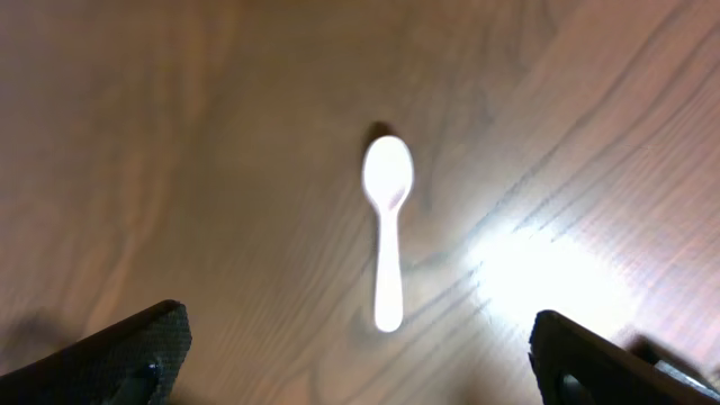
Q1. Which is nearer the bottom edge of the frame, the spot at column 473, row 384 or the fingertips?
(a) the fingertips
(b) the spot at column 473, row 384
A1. (b) the spot at column 473, row 384

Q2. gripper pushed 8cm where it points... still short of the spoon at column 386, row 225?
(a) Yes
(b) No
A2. (a) Yes

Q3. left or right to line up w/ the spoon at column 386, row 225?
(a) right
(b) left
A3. (a) right

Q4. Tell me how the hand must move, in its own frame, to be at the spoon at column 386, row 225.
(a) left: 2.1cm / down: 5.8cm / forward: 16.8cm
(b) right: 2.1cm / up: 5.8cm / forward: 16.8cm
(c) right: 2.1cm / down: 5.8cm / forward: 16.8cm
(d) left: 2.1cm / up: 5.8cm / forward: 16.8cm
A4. (c) right: 2.1cm / down: 5.8cm / forward: 16.8cm

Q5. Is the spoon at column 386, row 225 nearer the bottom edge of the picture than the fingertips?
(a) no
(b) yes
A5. (a) no

